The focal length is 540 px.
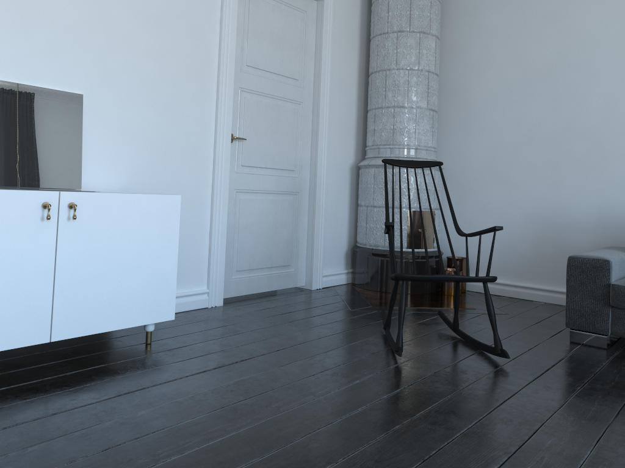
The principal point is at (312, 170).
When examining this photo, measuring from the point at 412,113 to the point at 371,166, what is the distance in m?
0.55

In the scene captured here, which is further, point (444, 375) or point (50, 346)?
point (50, 346)

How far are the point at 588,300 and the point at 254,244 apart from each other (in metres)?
2.16

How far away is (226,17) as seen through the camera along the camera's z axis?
358 cm

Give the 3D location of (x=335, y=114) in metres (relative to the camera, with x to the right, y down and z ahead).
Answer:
(0.19, -0.47, 4.53)

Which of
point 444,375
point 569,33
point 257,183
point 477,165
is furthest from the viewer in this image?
point 477,165

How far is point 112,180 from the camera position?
298 cm

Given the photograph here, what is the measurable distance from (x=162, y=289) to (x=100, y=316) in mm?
322

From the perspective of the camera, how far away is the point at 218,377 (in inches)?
86.3

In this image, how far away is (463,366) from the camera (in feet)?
8.11

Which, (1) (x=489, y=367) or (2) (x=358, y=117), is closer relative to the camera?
(1) (x=489, y=367)

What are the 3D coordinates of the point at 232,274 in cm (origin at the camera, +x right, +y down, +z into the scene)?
(-55, 73, 374)

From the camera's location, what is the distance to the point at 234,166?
3.74 m

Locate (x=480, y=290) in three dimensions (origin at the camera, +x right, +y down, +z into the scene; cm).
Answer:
(139, 101, 447)

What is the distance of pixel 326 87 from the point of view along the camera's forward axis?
4392 millimetres

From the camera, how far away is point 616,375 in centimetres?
243

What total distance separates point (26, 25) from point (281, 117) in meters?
1.90

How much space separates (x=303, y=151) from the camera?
4.30 m

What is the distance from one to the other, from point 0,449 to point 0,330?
1.99 ft

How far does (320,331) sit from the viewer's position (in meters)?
2.98

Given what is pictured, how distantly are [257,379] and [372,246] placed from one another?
234 centimetres

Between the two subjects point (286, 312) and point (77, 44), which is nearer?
point (77, 44)

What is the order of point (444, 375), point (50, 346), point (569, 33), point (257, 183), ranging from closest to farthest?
point (444, 375)
point (50, 346)
point (257, 183)
point (569, 33)
